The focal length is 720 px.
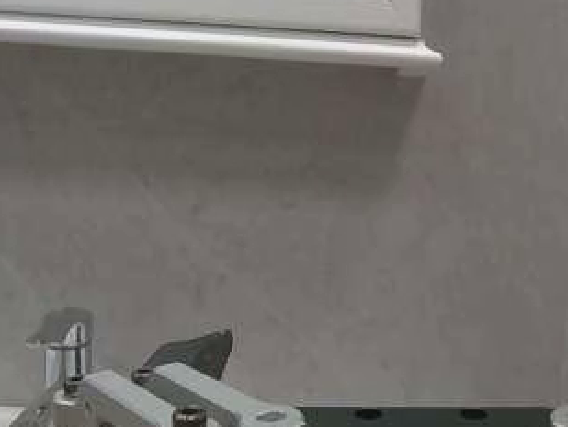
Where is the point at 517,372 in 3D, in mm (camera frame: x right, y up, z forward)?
(244, -167, 733)

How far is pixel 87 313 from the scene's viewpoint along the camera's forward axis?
68.8cm

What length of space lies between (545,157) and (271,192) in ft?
0.92

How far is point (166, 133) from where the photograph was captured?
0.73m

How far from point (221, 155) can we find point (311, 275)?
0.15 m

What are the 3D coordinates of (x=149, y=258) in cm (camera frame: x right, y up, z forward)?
(-13.4, -4.5, 74.9)

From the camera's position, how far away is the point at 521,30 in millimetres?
689

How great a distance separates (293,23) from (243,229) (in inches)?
8.97

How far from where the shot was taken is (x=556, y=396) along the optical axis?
0.73 metres

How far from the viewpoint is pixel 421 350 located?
73.8 cm

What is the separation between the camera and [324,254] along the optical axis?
73.3 cm

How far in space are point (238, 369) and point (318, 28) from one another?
1.176 ft

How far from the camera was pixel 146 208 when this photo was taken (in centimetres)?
74.3

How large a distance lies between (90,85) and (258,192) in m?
0.20

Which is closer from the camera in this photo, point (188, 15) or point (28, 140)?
point (188, 15)

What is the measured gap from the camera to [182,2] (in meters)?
0.61

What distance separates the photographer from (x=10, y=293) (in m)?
0.77

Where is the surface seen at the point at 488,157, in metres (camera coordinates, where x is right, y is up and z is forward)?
(0.207, 0.057, 0.707)

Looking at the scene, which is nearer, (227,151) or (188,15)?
(188,15)

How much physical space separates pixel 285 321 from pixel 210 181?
0.16 metres
